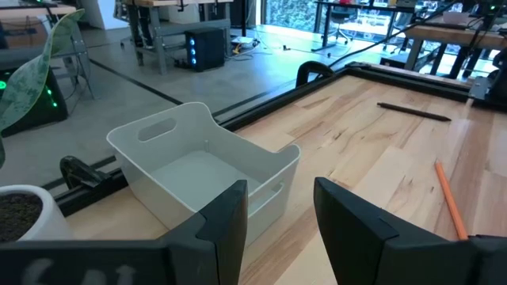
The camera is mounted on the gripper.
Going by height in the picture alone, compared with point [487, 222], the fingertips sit higher.
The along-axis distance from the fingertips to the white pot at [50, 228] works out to 6.7 cm.
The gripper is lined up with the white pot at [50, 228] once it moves 17.2 cm left and 7.4 cm down.
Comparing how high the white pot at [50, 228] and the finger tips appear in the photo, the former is lower.
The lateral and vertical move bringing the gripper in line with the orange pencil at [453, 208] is 23.5 cm right and 12.7 cm down.
